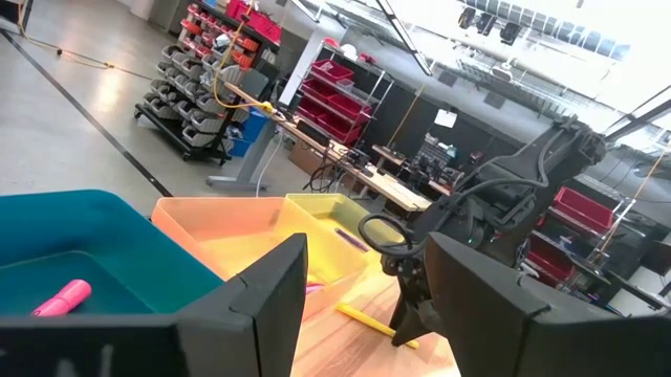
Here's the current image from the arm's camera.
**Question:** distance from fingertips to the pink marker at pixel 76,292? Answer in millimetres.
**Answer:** 275 mm

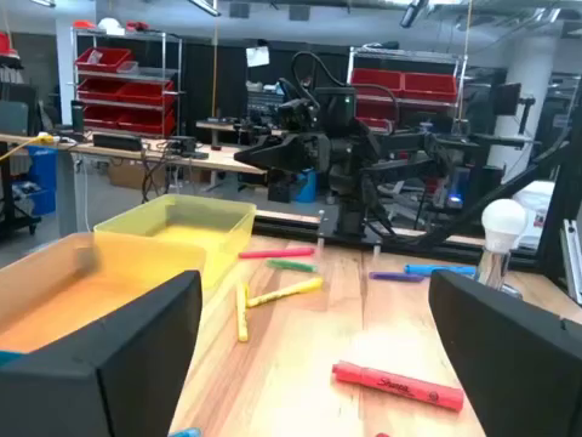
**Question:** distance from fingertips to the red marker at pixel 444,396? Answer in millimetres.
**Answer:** 320 mm

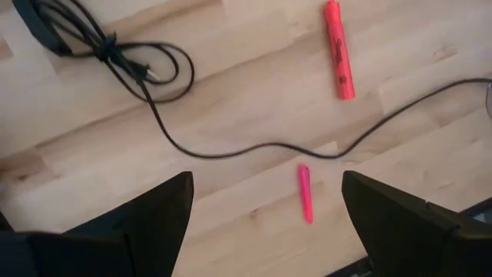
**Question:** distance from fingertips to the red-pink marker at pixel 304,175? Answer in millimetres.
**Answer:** 239 mm

